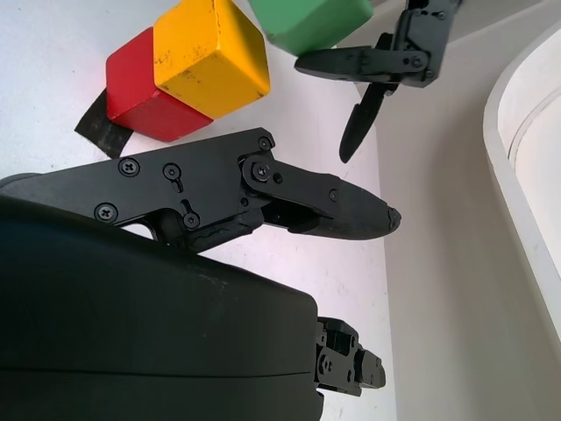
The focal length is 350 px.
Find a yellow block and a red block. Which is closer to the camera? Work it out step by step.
Yellow block: pixel (209, 48), depth ≈ 17.6 cm
Red block: pixel (138, 107), depth ≈ 20.6 cm
Comparison: 17.6 < 20.6
Closer to the camera: yellow block
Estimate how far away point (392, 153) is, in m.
1.09
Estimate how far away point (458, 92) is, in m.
1.12
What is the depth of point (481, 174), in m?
0.93
